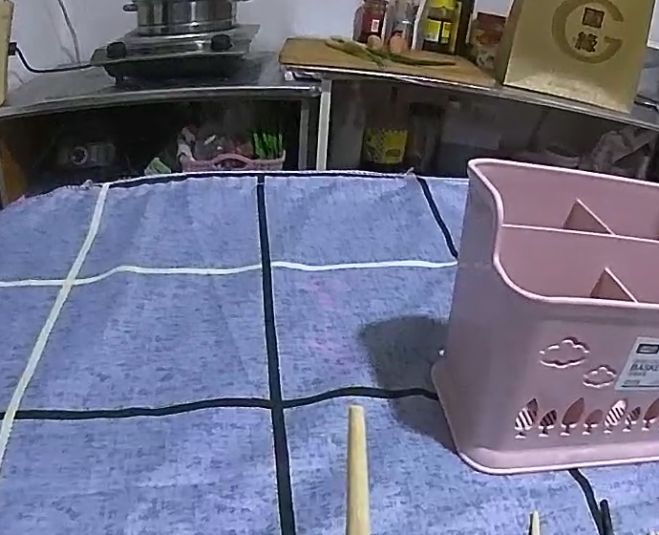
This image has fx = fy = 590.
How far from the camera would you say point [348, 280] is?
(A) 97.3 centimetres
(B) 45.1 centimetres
B
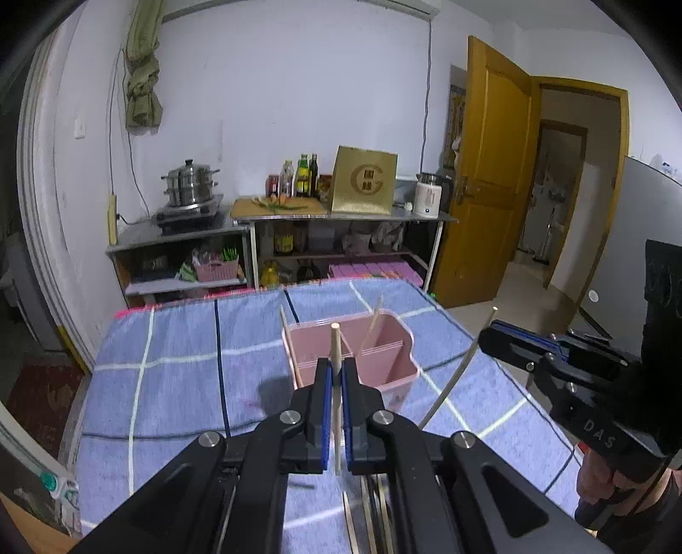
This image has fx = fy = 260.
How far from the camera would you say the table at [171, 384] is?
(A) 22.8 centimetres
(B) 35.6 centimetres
B
